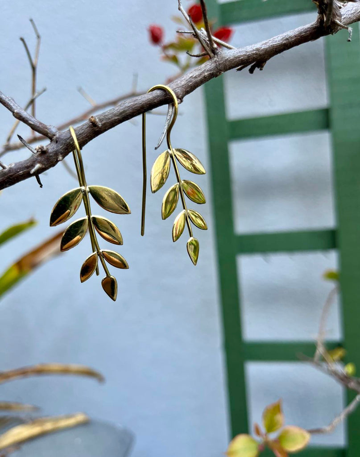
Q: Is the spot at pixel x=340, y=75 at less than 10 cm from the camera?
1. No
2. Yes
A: 1.
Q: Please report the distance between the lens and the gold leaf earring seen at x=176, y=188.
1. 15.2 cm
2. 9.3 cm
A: 1.
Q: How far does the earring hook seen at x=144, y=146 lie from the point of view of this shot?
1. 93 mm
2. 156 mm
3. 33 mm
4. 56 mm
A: 2.
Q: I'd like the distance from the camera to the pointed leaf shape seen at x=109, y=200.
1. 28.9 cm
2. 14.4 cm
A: 2.
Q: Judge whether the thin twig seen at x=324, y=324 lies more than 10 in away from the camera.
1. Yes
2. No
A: 1.
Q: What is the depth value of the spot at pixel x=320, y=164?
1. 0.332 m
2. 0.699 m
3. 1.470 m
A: 1.
